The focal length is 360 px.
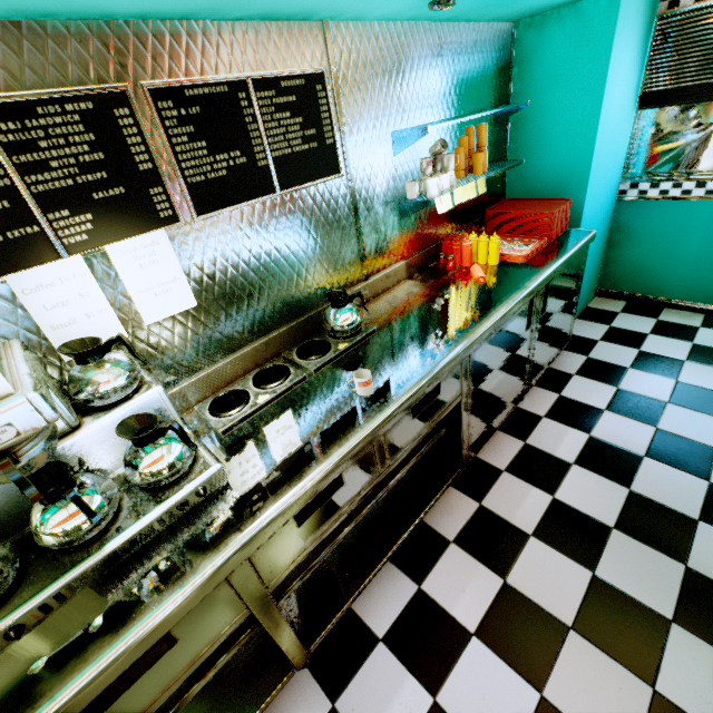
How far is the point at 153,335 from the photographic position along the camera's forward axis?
5.33 ft

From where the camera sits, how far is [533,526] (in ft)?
7.20

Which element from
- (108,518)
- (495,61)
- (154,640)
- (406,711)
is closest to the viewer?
(154,640)

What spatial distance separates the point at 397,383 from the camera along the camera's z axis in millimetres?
1727

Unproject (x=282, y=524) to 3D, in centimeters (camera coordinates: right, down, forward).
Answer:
(-27, 61, 129)

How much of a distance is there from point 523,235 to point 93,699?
3455mm

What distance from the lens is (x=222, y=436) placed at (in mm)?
1585

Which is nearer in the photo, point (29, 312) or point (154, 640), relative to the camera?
point (154, 640)

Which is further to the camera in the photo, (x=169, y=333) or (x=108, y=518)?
(x=169, y=333)

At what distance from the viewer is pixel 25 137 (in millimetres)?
1164

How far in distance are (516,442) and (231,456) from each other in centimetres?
215

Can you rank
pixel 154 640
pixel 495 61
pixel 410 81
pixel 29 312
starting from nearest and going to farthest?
1. pixel 154 640
2. pixel 29 312
3. pixel 410 81
4. pixel 495 61

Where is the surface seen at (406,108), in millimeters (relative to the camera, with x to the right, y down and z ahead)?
(317, -1585, 2279)

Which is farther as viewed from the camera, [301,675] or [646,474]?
[646,474]

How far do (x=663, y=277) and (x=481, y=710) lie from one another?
4208 millimetres

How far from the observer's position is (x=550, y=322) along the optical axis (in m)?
2.92

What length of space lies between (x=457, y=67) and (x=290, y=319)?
214cm

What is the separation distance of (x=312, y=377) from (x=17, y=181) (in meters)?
1.33

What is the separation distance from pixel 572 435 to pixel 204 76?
3.11m

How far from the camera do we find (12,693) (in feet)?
3.06

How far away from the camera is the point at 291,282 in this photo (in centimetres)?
206

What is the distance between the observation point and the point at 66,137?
48.4 inches

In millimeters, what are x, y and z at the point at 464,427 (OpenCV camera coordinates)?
(688, 453, 2281)
